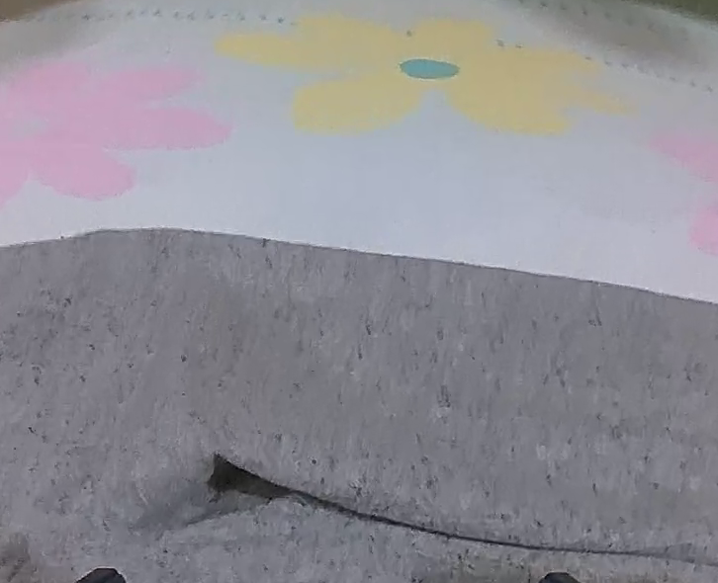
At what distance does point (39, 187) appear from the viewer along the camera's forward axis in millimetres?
455

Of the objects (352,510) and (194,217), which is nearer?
(352,510)

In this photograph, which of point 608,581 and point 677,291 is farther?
point 677,291

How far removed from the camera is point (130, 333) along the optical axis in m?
0.33

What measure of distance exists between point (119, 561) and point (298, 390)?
0.355 feet

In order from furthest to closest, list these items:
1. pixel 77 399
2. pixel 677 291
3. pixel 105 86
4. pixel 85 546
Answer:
pixel 105 86
pixel 677 291
pixel 77 399
pixel 85 546

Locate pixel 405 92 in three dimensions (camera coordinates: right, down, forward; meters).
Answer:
(0.037, -0.158, 0.561)

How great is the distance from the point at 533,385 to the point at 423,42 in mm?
414

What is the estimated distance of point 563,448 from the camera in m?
0.29

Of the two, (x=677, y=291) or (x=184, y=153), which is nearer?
(x=677, y=291)

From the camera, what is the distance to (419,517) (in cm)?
26.2

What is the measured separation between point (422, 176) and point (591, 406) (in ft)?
0.70

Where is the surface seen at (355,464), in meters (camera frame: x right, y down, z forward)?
(-0.001, 0.065, 0.270)

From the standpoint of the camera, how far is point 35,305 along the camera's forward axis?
33.1cm

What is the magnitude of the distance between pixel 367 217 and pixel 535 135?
0.17 meters

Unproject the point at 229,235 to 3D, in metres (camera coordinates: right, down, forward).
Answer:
(-0.070, -0.031, 0.393)

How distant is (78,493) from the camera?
0.26 m

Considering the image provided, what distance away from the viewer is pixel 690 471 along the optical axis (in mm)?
284

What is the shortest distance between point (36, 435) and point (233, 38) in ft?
1.50

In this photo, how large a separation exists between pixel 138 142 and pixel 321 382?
0.27 meters

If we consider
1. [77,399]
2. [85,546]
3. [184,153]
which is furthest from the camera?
[184,153]

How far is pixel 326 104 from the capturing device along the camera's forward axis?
1.771 feet

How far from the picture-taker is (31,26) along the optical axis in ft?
2.20
